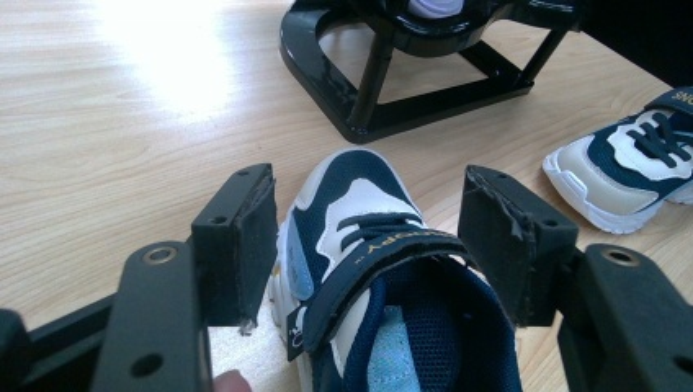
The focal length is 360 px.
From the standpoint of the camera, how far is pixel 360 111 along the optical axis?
0.926ft

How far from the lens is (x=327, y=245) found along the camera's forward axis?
0.557ft

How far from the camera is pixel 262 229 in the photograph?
3.76 inches

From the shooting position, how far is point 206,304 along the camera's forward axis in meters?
0.081

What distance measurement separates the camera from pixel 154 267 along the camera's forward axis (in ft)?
0.228

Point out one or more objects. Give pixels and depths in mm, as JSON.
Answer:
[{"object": "dark strap", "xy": [384, 249], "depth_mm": 131}]

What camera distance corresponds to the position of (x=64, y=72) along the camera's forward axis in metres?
0.278

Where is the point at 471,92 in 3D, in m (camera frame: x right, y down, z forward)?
(0.132, -0.109, 0.372)

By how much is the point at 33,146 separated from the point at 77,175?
4.0cm

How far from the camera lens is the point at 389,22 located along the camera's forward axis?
223 mm

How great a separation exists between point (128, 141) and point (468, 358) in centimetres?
25.3

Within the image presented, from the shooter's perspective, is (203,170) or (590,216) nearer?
(203,170)

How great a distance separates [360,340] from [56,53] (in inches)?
13.49

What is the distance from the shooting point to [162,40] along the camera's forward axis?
0.330m

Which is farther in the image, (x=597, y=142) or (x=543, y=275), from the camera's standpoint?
(x=597, y=142)

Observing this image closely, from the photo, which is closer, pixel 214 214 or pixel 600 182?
pixel 214 214

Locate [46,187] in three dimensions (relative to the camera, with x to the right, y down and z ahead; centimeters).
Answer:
(-18.4, -0.6, 21.5)

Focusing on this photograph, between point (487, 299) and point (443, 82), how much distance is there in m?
0.318
